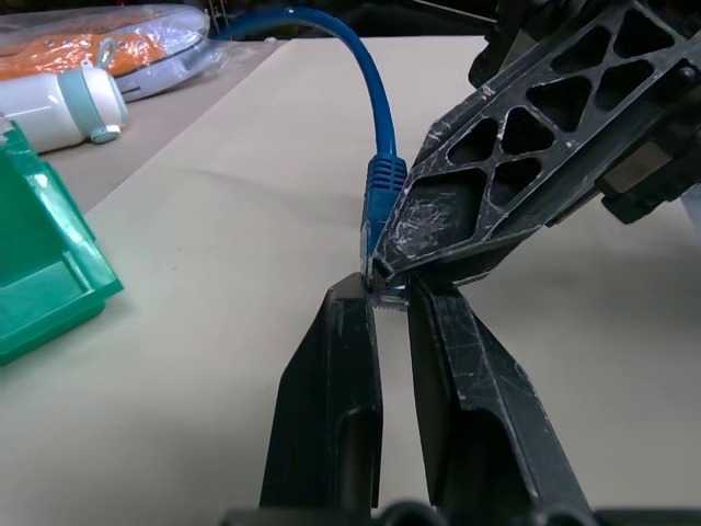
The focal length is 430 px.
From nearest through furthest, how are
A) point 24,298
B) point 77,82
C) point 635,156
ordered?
point 635,156 → point 24,298 → point 77,82

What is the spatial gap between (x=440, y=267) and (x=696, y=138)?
0.06 metres

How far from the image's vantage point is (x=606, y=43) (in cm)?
8.8

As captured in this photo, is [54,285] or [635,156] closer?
[635,156]

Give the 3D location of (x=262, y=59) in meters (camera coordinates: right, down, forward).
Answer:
(-0.107, -0.255, 0.533)

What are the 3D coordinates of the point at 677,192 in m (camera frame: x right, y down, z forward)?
(0.071, -0.016, 0.092)

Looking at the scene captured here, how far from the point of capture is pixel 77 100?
34.9 centimetres

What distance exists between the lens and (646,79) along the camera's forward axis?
3.29 inches

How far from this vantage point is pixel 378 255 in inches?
3.37

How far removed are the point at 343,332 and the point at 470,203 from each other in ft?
0.12

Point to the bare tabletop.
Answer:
[220,285]

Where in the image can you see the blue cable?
(382, 118)

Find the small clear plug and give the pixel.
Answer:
(386, 292)

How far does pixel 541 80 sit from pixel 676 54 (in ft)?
0.08

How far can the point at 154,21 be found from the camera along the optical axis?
1.500 ft

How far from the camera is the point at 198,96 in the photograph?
45.3 centimetres

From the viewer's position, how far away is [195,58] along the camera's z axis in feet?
1.55

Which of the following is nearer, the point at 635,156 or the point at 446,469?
the point at 446,469

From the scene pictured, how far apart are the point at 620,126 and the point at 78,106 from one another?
396 mm

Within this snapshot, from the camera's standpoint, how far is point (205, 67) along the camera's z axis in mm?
487
